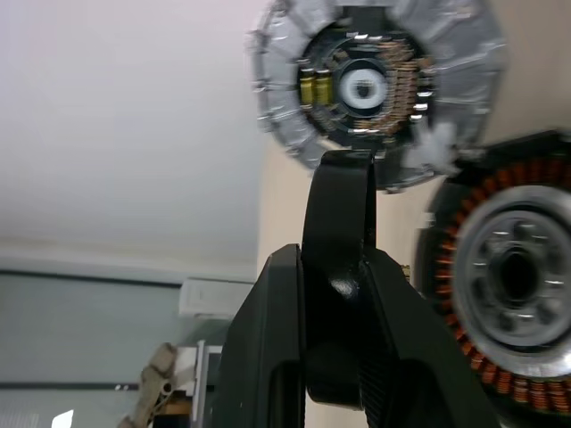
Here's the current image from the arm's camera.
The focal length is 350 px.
* **camera depth of the dark rotor near column 517, row 276:** 115 millimetres
* **camera-to-lid near column 375, row 85 distance:** 128 millimetres
* **d(the dark rotor near column 517, row 276, the lid near column 375, row 85):** 82 millimetres
* **the spot at column 71, row 168 depth value:** 904 millimetres
